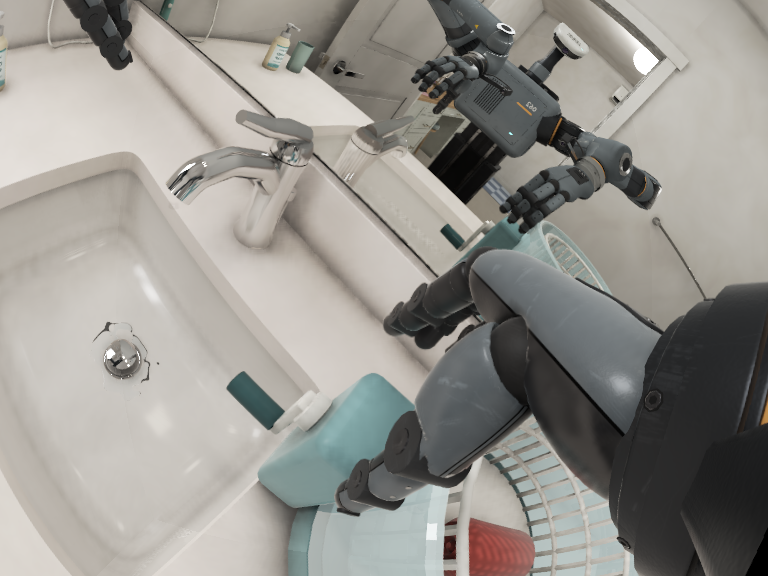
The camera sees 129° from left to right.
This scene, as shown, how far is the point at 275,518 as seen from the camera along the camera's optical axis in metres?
0.236

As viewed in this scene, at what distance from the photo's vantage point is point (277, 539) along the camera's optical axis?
224mm

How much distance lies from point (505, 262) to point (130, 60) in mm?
246

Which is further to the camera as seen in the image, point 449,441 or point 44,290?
point 44,290

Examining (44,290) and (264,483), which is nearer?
(264,483)

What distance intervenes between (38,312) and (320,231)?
43.6 centimetres

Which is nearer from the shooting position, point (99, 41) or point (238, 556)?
point (99, 41)

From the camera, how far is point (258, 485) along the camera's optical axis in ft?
0.812

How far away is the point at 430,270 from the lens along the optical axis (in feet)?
1.336

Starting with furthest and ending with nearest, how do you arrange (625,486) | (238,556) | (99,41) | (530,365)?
1. (238,556)
2. (99,41)
3. (530,365)
4. (625,486)

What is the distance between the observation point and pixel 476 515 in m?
0.264

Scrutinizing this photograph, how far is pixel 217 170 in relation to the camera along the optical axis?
0.825ft

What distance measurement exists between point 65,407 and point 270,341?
295 mm

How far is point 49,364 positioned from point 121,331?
0.398 feet

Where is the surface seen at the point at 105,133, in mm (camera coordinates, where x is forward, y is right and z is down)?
(353, -416, -231)

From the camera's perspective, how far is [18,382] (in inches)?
9.34

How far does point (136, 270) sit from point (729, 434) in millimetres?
597

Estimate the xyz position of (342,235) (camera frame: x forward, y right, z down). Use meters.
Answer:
(0.426, -0.052, -0.066)

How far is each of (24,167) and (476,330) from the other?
53.7 cm

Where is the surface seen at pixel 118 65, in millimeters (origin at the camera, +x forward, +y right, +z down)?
(135, -166, -139)

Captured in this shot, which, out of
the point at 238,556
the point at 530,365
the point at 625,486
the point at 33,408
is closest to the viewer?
the point at 625,486

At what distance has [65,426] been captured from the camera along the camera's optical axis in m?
0.260

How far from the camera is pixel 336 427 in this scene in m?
0.170
